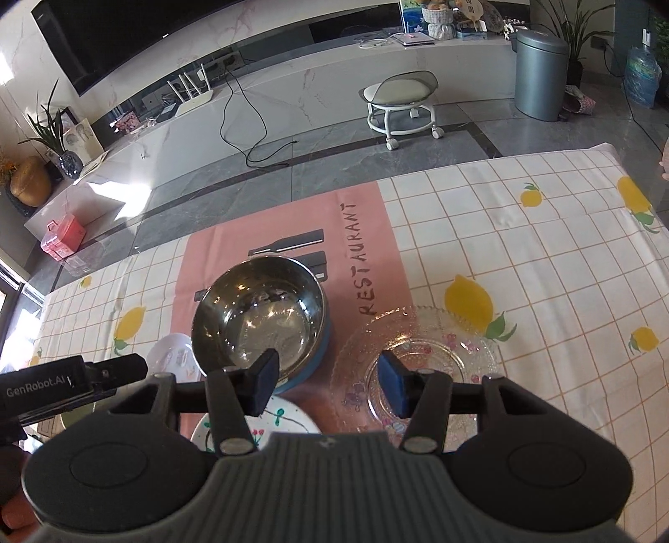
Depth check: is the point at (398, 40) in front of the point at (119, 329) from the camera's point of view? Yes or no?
no
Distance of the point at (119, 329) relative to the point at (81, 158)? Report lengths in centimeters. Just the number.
168.7
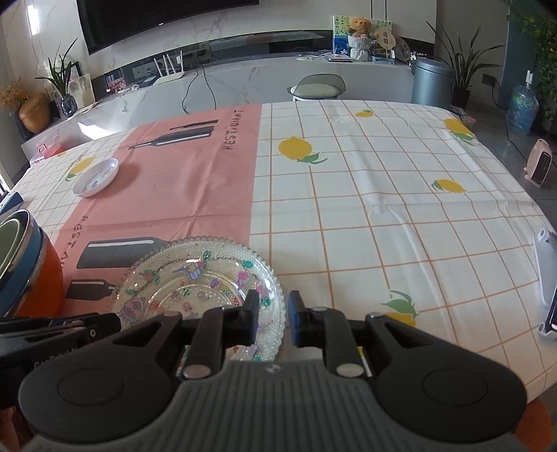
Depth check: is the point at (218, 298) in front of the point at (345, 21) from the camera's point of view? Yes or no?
yes
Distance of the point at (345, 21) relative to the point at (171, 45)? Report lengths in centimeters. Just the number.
113.4
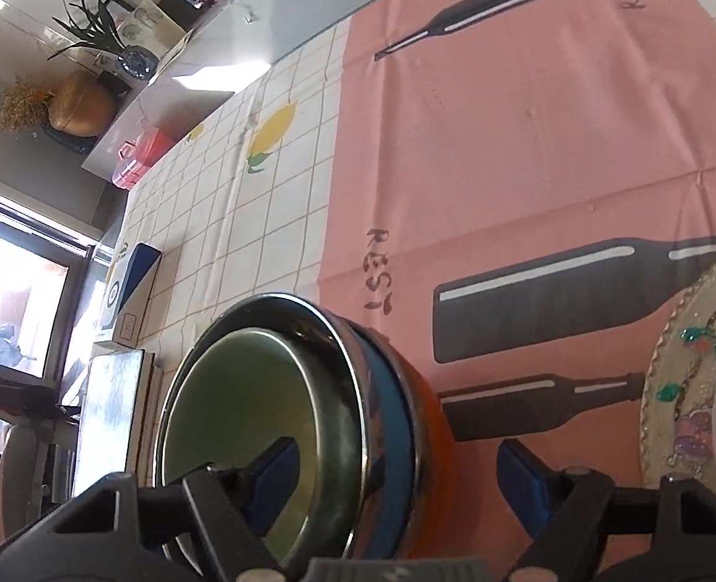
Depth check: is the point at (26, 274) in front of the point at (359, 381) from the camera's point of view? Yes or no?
no
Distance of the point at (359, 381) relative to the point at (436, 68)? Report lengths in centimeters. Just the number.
28.2
